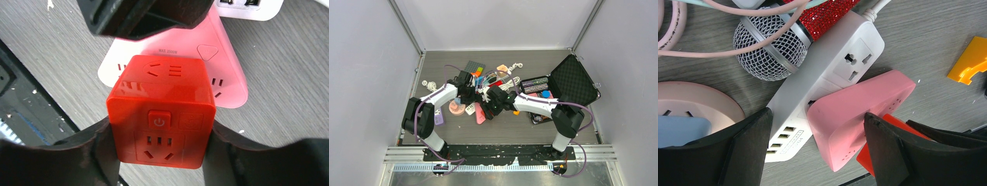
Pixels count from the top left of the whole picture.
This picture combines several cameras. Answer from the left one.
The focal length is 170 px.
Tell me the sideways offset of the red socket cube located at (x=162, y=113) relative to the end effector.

right by 0.002 meters

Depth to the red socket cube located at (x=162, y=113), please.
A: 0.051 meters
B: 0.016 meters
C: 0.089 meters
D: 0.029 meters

C

